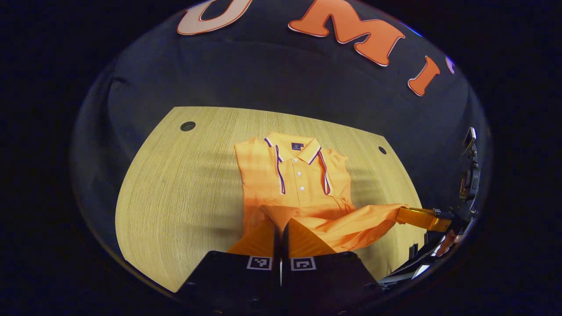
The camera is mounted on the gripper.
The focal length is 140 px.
Operator: Work out how far point (208, 182) is from point (349, 166).
a) 43.0 cm
b) 25.7 cm
Robot: a
Operator: Between point (221, 122) and point (208, 182), which is further from where the shot was taken?
a) point (221, 122)
b) point (208, 182)
Robot: a
Operator: Could you estimate how far point (369, 156) is from the camera?
a) 51.0 cm
b) 10.5 cm
c) 30.1 cm
d) 17.8 cm
Robot: a
Operator: Compare point (285, 121) with point (170, 188): which one is closer to the camera?
a) point (285, 121)
b) point (170, 188)
Robot: b
Operator: Point (170, 188) to point (221, 122), how far?
a) 22.8 cm
b) 63.4 cm
c) 45.1 cm
d) 32.0 cm
Robot: d
Operator: What distance is point (349, 166) from the camera at?
a) 43.8 cm
b) 94.9 cm
c) 20.2 cm
d) 205.6 cm
Robot: a
Operator: What's the range from the camera to point (336, 167)?
a) 26.4 cm
b) 39.9 cm
Robot: b
